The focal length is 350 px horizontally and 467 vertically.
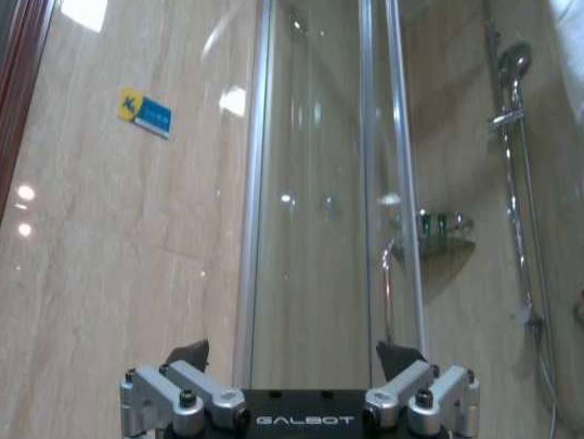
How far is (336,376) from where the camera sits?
621 mm

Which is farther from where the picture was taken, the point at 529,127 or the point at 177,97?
the point at 529,127

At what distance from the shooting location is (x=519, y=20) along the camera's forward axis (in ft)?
4.459

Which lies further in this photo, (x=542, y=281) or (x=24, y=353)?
(x=542, y=281)

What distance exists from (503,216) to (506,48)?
486 mm

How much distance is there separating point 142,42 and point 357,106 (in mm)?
533

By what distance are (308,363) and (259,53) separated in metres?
0.714

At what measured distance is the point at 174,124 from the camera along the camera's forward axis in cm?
86.0

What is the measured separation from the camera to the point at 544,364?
3.560 feet

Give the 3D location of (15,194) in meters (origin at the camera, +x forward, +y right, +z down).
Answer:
(0.623, -0.512, -0.035)

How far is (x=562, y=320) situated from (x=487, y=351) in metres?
0.231

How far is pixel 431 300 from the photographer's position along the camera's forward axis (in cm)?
140.7

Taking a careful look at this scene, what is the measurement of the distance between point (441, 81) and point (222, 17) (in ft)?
3.333

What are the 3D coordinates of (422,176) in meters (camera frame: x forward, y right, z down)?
(1.509, 0.543, -0.136)

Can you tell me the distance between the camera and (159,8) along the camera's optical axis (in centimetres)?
90.1

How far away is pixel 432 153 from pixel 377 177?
3.326ft

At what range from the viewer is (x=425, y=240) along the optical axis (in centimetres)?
136.2

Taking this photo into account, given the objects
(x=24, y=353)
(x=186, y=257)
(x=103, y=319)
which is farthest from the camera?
(x=186, y=257)

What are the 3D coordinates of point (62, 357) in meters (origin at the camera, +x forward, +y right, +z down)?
(0.617, -0.424, 0.190)

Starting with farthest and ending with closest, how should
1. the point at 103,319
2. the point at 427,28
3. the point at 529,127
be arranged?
the point at 427,28
the point at 529,127
the point at 103,319

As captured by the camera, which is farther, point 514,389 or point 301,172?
point 514,389

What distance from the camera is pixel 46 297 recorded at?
2.037 ft

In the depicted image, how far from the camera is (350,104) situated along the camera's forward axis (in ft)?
2.479
